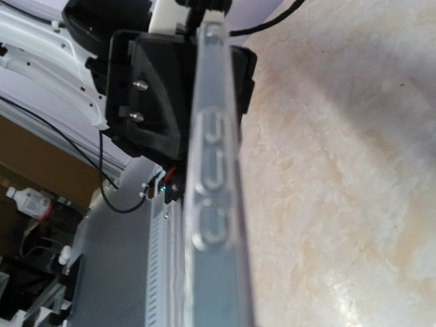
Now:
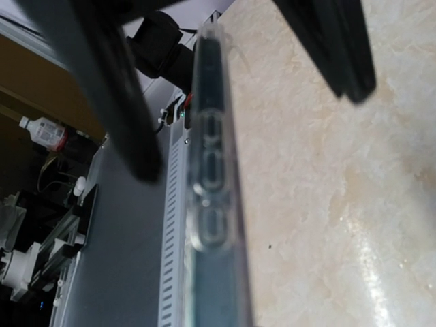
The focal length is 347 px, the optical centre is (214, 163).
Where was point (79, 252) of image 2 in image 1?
[65, 320]
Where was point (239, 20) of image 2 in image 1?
hidden
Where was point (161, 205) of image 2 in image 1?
[143, 276]
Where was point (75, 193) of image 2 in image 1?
[60, 262]
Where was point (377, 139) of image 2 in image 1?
[329, 217]
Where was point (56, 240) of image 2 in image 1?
[42, 308]
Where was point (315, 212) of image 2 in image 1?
[279, 283]
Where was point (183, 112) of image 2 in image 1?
[163, 187]
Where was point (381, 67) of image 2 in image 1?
[333, 151]
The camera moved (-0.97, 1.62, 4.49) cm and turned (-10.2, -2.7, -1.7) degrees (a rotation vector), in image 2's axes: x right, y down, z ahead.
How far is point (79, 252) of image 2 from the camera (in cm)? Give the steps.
Match in image 1: (65, 320)
Lens distortion: too large to triangulate
Depth ≈ 69.3 cm
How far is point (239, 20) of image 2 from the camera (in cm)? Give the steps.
Match in image 1: hidden, so can't triangulate
Depth ≈ 57.0 cm
